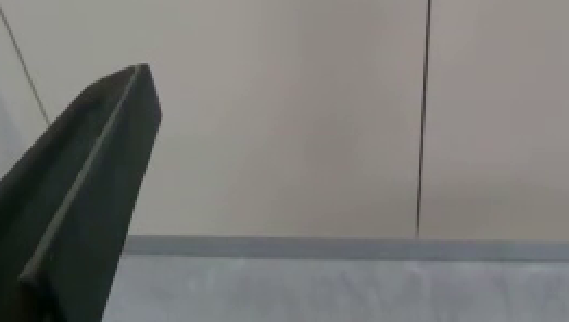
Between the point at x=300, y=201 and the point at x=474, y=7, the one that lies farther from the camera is the point at x=300, y=201.
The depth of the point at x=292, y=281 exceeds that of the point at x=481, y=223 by 12.0 cm.
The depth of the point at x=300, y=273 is 91.7 cm.
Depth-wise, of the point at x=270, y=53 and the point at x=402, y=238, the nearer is the point at x=270, y=53.
